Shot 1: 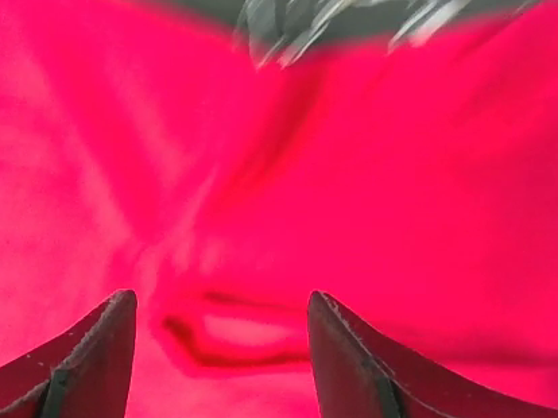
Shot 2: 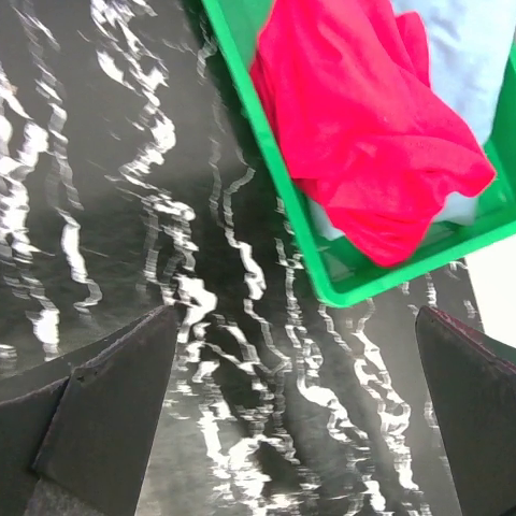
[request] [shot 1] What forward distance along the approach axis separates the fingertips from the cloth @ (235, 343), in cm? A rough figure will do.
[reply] The along-axis distance from the fingertips to the cloth @ (235, 343) works out to 4 cm.
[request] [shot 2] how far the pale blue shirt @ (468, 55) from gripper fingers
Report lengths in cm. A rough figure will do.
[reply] Measured at the fingertips, my distance to the pale blue shirt @ (468, 55) is 32 cm.
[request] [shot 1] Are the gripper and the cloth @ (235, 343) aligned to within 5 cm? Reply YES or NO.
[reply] NO.
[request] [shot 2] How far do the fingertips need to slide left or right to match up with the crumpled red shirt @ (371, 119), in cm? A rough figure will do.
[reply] The left/right displacement of the crumpled red shirt @ (371, 119) relative to the tool tip is 5 cm right.
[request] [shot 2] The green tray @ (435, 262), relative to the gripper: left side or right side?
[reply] To line up with the green tray @ (435, 262), the gripper must shift right.
